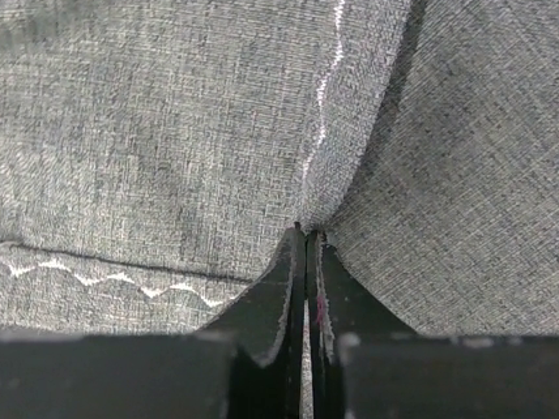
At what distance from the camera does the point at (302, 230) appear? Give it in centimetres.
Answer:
15.5
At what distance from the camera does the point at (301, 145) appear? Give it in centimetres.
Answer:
14.9
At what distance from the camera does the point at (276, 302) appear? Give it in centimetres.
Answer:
9.3
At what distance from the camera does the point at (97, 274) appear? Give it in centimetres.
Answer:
16.9
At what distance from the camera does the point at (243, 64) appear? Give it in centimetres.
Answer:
14.6
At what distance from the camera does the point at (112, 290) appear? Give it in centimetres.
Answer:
16.9
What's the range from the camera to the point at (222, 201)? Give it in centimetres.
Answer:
15.8
